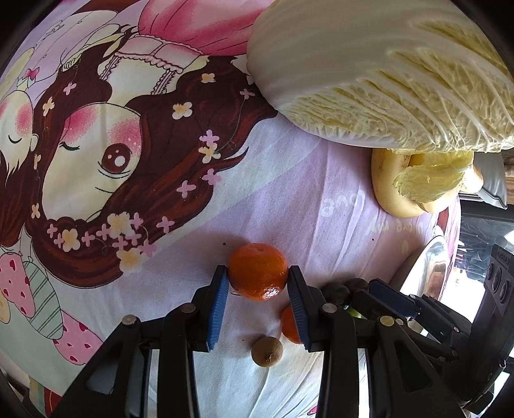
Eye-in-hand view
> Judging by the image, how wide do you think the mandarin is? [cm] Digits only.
3.8
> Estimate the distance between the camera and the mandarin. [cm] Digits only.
11.7
